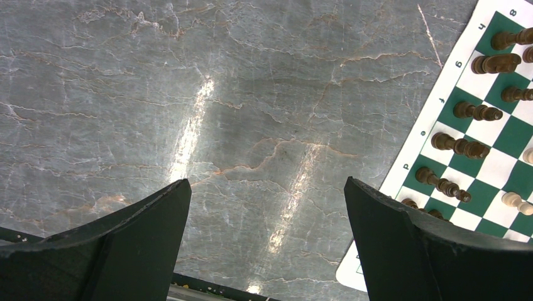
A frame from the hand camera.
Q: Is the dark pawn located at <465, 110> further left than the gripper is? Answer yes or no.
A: no
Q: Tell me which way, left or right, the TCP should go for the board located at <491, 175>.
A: right
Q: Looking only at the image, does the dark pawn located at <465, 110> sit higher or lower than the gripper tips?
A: higher
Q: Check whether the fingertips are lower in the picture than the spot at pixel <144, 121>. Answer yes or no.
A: yes
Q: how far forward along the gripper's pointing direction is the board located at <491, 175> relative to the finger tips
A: 8.3 cm
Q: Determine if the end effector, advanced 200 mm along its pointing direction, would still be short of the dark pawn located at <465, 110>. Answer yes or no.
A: no
